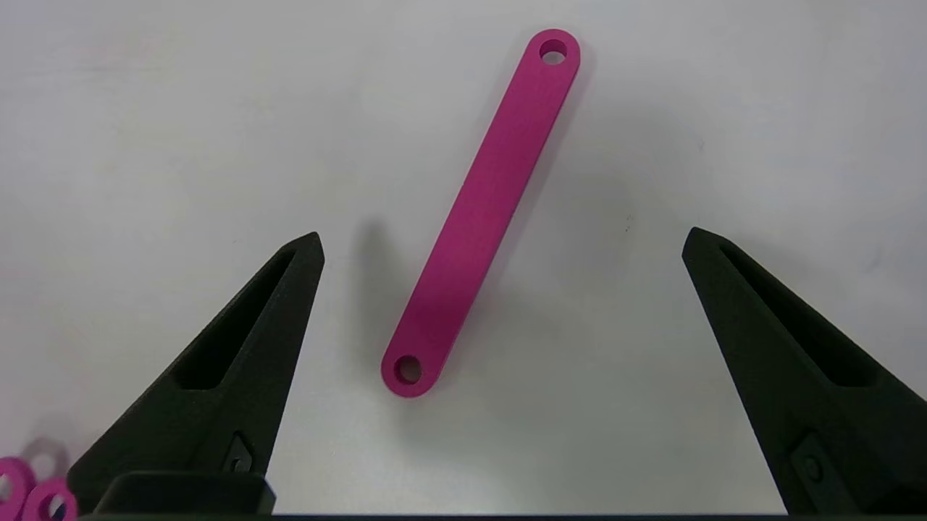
### Looking at this picture, how long is the strip at (477, 216)?
about 5 in

### How far is the strip at (477, 216) from me, looking through this camera?
about 6 in

### Does the strip at (477, 216) stretch wider than 1.7 in? Reply YES or NO.
NO

